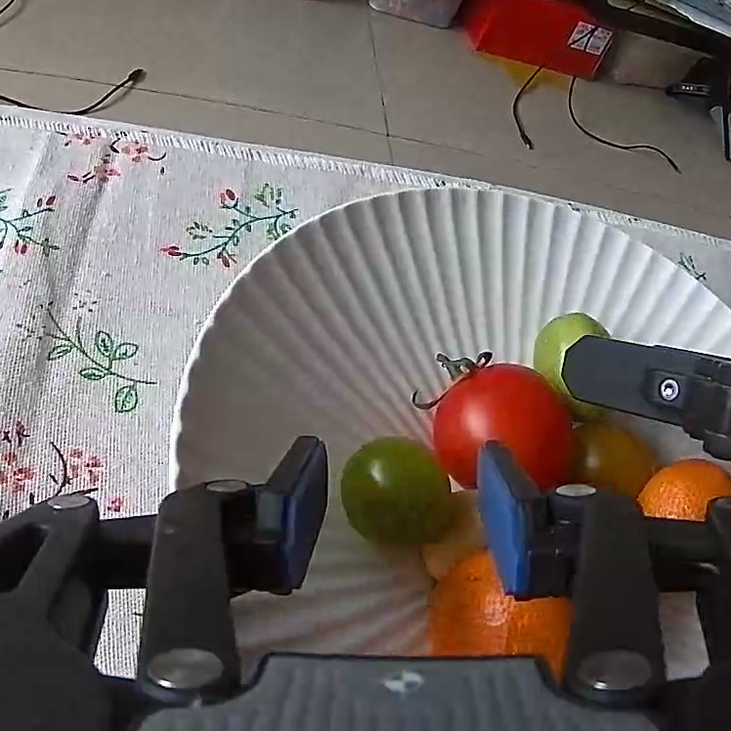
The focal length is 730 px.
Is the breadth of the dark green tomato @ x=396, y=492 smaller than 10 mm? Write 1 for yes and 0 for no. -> 0
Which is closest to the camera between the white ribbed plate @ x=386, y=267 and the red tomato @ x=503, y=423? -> It's the red tomato.
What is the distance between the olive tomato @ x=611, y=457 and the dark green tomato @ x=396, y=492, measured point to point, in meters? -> They're about 0.07 m apart.
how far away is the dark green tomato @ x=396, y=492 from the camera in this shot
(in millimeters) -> I'd estimate 164 mm.
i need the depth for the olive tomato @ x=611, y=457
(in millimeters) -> The depth is 200 mm.
